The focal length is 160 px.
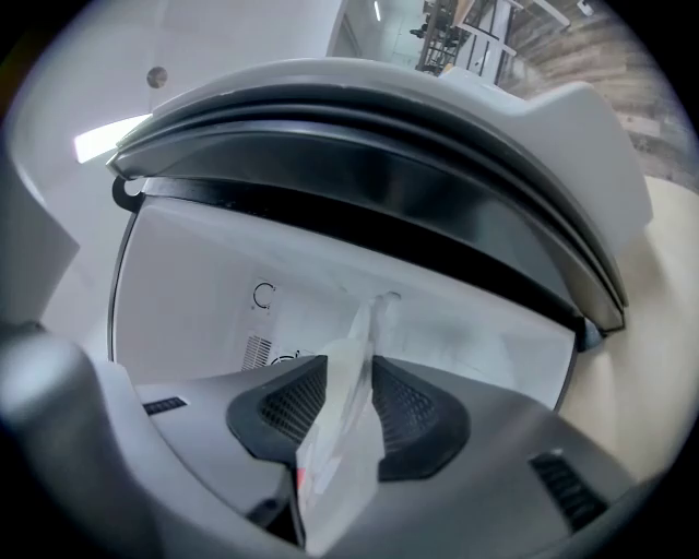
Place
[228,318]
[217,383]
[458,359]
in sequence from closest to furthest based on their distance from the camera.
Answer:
[217,383] → [458,359] → [228,318]

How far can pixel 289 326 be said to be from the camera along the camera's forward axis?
0.278 meters

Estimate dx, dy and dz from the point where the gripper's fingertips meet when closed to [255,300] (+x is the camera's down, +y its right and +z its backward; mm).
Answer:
(-13, -168, -174)

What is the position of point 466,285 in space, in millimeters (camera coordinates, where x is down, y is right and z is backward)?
(3, 65, -80)

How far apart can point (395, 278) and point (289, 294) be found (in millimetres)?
240

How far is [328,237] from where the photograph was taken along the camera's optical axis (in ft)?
0.267

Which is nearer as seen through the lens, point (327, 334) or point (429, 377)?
point (429, 377)

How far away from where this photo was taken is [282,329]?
27.7 centimetres

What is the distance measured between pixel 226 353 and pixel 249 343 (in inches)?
2.17

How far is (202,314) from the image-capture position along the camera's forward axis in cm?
19.7

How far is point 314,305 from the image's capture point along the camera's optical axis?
0.283 m

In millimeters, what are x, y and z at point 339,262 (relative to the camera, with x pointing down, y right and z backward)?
(-9, -5, -87)

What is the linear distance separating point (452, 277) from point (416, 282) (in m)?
0.020

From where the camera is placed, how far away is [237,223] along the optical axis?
3.28 inches

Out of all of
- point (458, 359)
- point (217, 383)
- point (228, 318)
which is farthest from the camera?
point (228, 318)

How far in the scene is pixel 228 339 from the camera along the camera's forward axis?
0.865ft

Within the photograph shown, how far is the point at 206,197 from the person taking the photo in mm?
81

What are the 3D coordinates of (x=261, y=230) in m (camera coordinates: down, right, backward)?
(-0.027, -0.049, -0.084)

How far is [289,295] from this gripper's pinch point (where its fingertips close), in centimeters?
20.4

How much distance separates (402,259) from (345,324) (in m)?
0.222

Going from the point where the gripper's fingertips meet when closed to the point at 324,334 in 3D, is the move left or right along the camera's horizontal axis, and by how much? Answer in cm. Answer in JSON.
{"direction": "left", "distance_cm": 3.6}

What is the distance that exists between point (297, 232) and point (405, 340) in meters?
0.265

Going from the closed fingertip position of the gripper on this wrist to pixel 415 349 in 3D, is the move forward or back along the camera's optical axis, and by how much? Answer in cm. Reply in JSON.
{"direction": "forward", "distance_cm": 16.3}

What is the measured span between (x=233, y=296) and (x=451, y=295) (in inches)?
12.31

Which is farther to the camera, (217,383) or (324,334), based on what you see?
(324,334)

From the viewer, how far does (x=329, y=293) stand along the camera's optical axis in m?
0.284

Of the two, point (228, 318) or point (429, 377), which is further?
point (228, 318)
